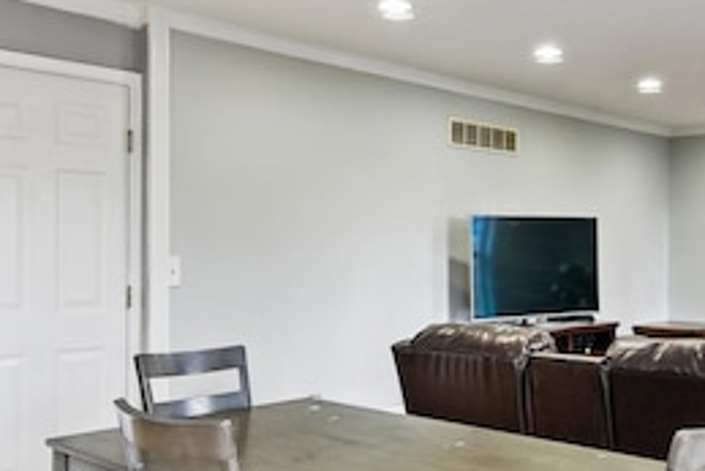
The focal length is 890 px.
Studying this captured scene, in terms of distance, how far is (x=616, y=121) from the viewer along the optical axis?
23.9 ft

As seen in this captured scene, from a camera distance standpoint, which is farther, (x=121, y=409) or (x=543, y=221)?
(x=543, y=221)

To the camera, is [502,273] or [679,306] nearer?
[502,273]

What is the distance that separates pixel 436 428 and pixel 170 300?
7.01 ft

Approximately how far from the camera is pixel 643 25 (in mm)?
4322

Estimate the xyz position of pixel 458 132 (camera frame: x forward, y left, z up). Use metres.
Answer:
(5.91, -0.73, 0.69)

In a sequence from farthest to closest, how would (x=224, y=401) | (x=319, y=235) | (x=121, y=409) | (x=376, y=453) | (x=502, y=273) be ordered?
(x=502, y=273) > (x=319, y=235) > (x=224, y=401) > (x=376, y=453) > (x=121, y=409)

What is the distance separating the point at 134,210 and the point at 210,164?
0.46 m

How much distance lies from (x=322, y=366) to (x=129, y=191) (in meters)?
1.48

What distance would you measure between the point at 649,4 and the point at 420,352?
190 cm

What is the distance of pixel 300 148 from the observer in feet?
16.2

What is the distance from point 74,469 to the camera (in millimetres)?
2348

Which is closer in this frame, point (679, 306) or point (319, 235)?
point (319, 235)

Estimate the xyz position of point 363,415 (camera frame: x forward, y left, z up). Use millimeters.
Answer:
(2748, -43, -558)

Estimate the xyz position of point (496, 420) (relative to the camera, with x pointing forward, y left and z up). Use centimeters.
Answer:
(335, -56, -71)

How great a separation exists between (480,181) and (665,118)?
7.44 ft

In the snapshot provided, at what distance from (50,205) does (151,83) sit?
2.44 feet

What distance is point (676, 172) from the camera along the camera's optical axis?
7.94m

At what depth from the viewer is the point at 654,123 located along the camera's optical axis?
7.60 m

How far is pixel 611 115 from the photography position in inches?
282

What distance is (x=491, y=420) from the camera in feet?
11.1

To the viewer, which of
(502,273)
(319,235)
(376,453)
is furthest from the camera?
(502,273)

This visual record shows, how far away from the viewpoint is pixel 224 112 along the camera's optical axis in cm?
461
